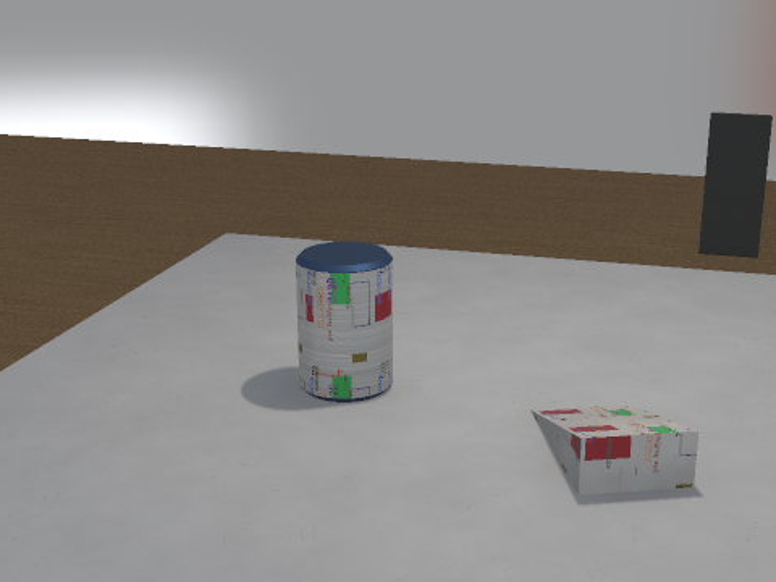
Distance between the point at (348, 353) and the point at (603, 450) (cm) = 22.3
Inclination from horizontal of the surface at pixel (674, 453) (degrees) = 90
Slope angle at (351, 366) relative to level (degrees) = 90
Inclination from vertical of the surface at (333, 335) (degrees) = 0
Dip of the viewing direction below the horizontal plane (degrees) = 18
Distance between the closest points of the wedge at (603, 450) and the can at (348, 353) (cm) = 11.3
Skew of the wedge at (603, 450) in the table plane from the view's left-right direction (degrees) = 84
